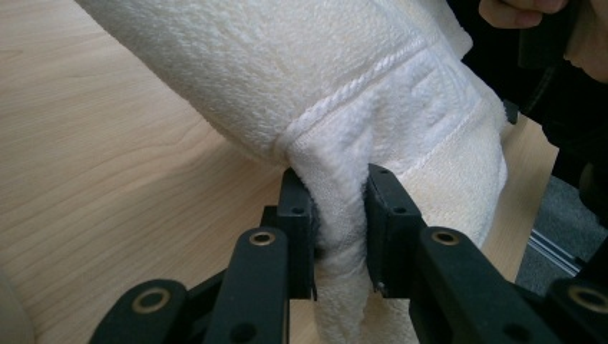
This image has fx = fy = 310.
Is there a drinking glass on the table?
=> No, none is visible.
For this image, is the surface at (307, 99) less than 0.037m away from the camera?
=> no
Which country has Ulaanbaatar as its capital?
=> Mongolia.
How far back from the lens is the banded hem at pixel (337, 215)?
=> about 0.088m
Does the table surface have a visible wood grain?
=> Yes, the table surface shows a light wood grain.
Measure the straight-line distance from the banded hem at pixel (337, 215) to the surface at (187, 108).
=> about 0.213m
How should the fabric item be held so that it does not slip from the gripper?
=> Pinch a thick fold firmly.
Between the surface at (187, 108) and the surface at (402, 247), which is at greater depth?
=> the surface at (187, 108)
